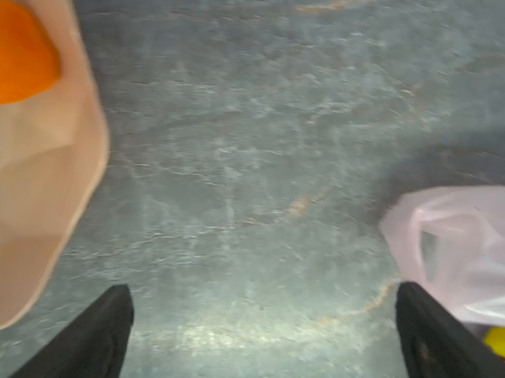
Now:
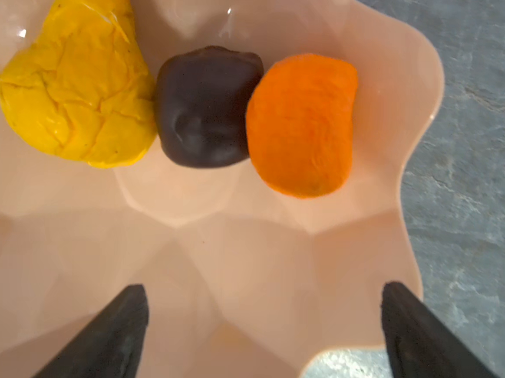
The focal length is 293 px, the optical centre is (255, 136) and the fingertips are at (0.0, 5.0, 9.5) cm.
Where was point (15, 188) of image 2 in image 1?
out of view
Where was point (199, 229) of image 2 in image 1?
out of view
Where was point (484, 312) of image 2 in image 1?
[249, 162]
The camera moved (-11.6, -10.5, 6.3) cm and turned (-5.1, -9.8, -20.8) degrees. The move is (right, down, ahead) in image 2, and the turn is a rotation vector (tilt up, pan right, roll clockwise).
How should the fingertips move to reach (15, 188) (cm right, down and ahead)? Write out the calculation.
Same point in image 1: out of view, so can't triangulate
Depth by eye ≈ 16.1 cm
Right of the camera ≈ -13.2 cm
Down from the camera ≈ 2.7 cm
From the fingertips = (right, down, depth) - fingertips = (-13.2, 2.7, 16.1) - (0.0, 5.0, 9.5) = (-13.2, -2.3, 6.6) cm
Is that point where the fingertips would close? no
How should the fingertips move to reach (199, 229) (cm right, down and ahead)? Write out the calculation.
Same point in image 1: out of view, so can't triangulate
Depth by eye ≈ 18.2 cm
Right of the camera ≈ -3.5 cm
Down from the camera ≈ 5.4 cm
From the fingertips = (right, down, depth) - fingertips = (-3.5, 5.4, 18.2) - (0.0, 5.0, 9.5) = (-3.5, 0.4, 8.7) cm
Is that point where the fingertips would close? no
